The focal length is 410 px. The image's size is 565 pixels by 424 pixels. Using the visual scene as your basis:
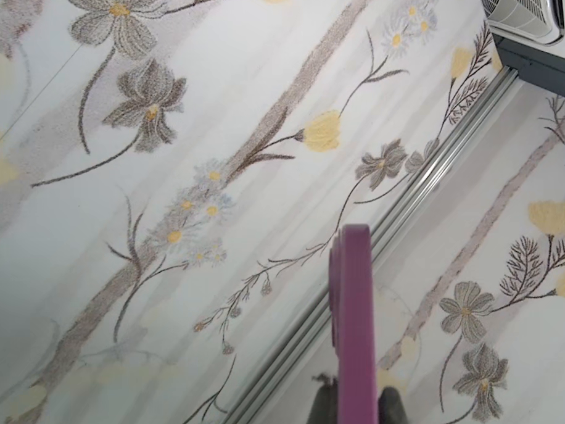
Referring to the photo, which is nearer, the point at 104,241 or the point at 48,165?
the point at 48,165

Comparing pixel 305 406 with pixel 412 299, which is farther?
pixel 305 406

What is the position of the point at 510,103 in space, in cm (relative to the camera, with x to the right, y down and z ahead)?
(48.0, -21.2, 78.5)

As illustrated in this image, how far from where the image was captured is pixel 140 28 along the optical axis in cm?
47.0

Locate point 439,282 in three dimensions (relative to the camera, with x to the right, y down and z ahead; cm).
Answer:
(30.1, 12.4, 75.9)

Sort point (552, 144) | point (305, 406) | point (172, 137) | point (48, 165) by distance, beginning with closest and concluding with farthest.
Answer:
point (48, 165), point (172, 137), point (552, 144), point (305, 406)

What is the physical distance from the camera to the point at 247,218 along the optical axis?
687 mm

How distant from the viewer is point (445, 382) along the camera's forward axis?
0.70 metres

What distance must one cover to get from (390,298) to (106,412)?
0.50 meters

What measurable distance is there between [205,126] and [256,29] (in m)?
0.14

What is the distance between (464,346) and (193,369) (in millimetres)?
476

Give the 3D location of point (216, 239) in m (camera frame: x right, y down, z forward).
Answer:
(-0.095, 0.037, 0.677)

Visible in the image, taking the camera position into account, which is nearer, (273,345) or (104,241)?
(104,241)

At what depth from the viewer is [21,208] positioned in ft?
1.69

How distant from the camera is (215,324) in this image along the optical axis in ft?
2.53

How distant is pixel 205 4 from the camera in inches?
19.06

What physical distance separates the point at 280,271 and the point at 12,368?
0.38m

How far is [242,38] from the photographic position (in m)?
0.53

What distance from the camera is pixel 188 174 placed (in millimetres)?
595

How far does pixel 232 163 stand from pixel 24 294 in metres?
0.28

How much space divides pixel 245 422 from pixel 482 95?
2.638 ft

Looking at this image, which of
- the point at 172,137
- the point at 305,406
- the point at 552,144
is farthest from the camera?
the point at 305,406

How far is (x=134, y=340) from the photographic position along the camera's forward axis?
2.281ft
